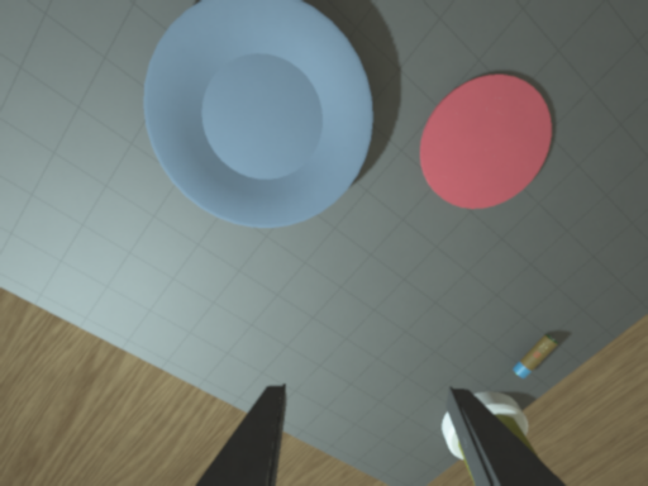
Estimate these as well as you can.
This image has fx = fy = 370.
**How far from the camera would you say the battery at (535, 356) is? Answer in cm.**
The distance from the camera to the battery at (535, 356) is 37.7 centimetres.

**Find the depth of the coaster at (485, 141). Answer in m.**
The distance from the camera to the coaster at (485, 141) is 0.296 metres.

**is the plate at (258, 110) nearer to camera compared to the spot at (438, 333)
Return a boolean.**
True

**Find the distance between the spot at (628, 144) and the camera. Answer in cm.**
The spot at (628, 144) lies at roughly 30.8 centimetres from the camera.

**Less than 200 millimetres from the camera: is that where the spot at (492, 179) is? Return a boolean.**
False

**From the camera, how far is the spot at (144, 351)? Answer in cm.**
The depth of the spot at (144, 351) is 36.4 centimetres.

